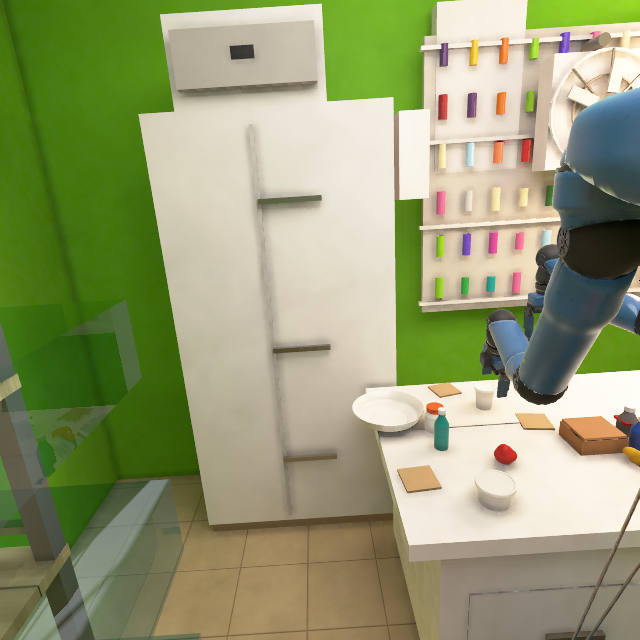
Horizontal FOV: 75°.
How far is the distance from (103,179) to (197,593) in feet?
6.293

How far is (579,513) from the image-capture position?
41.50 inches

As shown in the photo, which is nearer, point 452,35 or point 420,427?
point 420,427

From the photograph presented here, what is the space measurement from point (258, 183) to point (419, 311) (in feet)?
3.674

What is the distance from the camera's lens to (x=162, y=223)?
5.287ft

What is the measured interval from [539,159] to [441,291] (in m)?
0.710

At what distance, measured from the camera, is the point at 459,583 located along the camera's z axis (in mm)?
1122

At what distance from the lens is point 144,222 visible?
81.65 inches

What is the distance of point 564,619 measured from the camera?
116.0cm

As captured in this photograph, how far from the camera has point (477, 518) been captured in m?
1.059

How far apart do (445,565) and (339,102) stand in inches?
59.49

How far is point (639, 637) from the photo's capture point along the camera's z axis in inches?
46.66

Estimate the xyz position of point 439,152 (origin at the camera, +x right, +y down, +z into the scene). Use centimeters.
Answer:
(54.3, -76.2, 189.4)

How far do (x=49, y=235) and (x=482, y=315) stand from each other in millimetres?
2226

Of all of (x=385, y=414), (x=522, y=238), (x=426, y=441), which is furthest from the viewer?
(x=522, y=238)

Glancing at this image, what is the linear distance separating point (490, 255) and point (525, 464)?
1.128 metres

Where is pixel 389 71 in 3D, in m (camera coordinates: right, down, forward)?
(0.317, -1.135, 1.902)

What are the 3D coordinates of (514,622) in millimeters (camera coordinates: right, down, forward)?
(541, 842, 1160)

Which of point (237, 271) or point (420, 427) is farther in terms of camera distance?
point (237, 271)

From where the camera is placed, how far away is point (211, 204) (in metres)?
1.595

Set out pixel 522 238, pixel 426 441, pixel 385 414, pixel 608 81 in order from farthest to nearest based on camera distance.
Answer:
pixel 522 238 > pixel 608 81 > pixel 385 414 > pixel 426 441

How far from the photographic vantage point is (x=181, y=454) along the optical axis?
246.1cm

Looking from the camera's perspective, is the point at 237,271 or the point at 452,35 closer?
the point at 237,271
